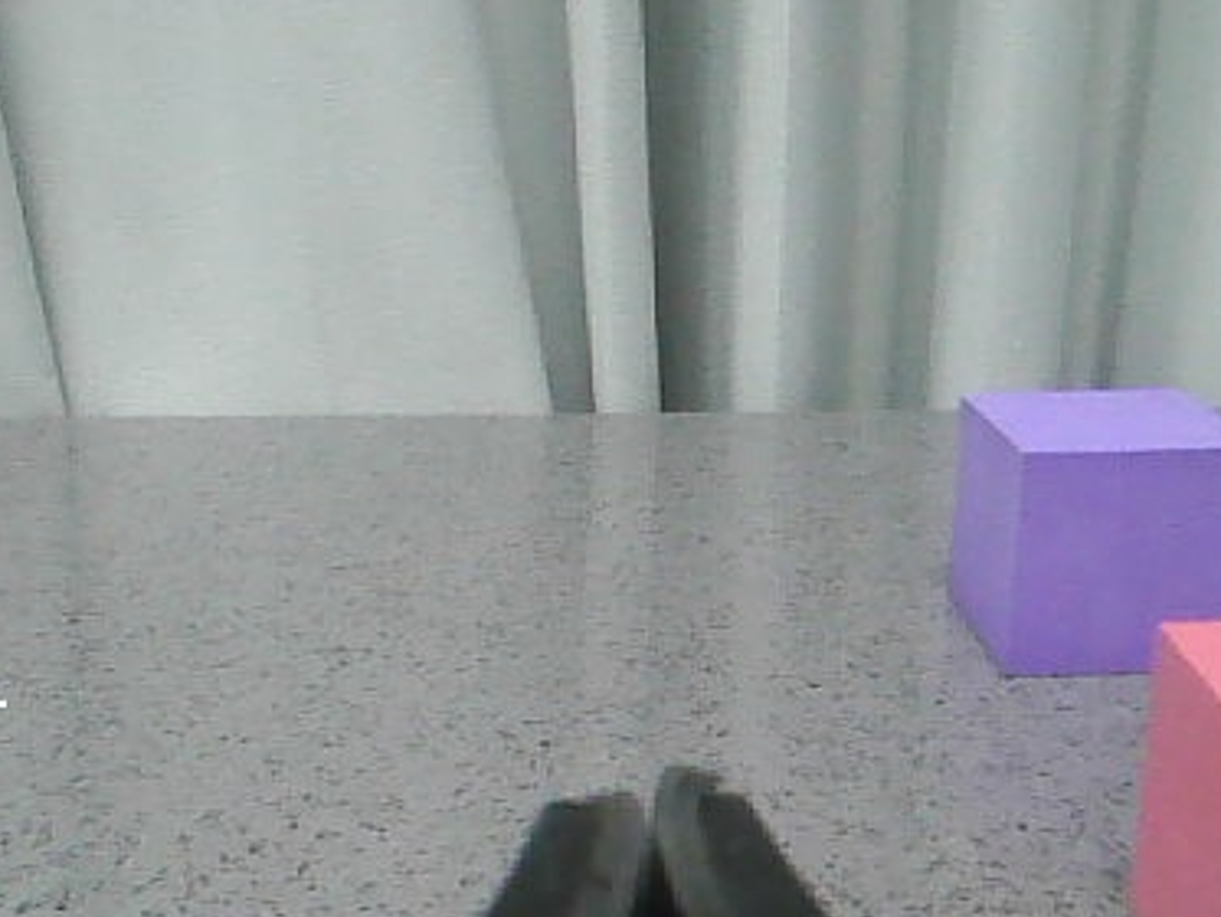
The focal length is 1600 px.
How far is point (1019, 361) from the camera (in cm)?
66.9
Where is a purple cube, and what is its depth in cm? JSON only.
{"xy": [1108, 502], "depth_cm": 39.3}
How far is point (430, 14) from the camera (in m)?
0.61
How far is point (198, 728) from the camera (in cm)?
38.2
